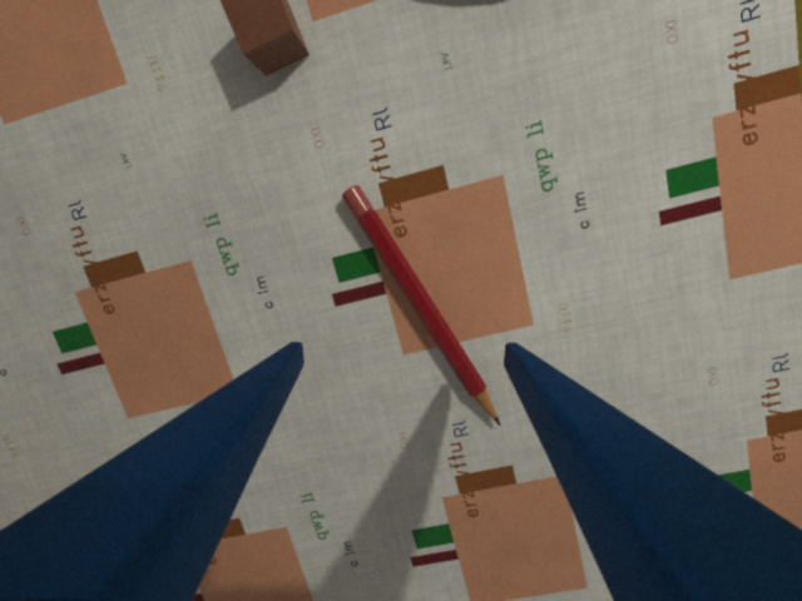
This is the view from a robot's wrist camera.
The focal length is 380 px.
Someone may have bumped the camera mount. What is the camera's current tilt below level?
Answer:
78°
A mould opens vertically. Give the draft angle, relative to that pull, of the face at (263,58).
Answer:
0°
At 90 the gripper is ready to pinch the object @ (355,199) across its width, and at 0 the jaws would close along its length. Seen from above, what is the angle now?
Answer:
57°
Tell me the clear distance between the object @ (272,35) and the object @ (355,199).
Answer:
0.057 metres
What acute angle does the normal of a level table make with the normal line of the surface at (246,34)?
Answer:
0°
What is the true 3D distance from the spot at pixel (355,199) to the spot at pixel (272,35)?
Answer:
0.066 metres
